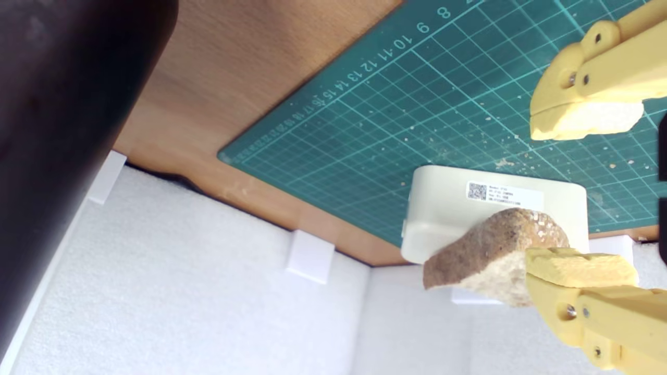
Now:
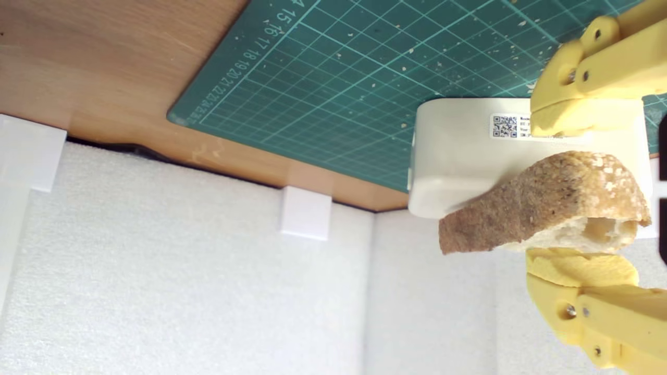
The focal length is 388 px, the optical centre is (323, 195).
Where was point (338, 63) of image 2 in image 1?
[359, 130]
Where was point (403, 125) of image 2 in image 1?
[402, 183]
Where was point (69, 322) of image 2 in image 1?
[95, 318]
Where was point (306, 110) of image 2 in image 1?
[329, 162]
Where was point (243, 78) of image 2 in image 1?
[287, 132]
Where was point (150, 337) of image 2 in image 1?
[160, 345]
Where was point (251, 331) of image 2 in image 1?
[247, 357]
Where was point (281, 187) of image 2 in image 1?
[292, 230]
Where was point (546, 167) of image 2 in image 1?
[499, 217]
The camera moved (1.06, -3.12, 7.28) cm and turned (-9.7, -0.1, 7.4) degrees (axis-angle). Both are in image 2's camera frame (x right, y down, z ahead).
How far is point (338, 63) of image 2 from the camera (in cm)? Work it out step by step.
Match in image 1: (359, 130)
Lens distortion: small
Without the rotation = (359, 130) rotated by (9.7, 0.1, -7.4) degrees = (348, 56)
Parallax in x = 348 − 338 = 10 px
Pixels from centre = 348 − 323 = 25 px
Depth = (focal length × move right − pixels from centre × move ahead) / parallax = (388 × 1.06 − 25 × 7.28) / 10 = (411.28 − 182) / 10 = 229.28 / 10 = 22.9 cm
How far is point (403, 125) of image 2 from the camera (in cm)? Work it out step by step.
Match in image 1: (402, 183)
Lens distortion: small
Without the rotation = (402, 183) rotated by (9.7, 0.1, -7.4) degrees = (398, 106)
Parallax in y = 106 − 125 = -19 px
Pixels from centre = 106 − 195 = -89 px
Depth = (focal length × move down − pixels from centre × move ahead) / parallax = (388 × (-3.12) − (-89) × 7.28) / (-19) = (-1210.56 − (-647.92)) / (-19) = -562.64 / (-19) = 29.6 cm
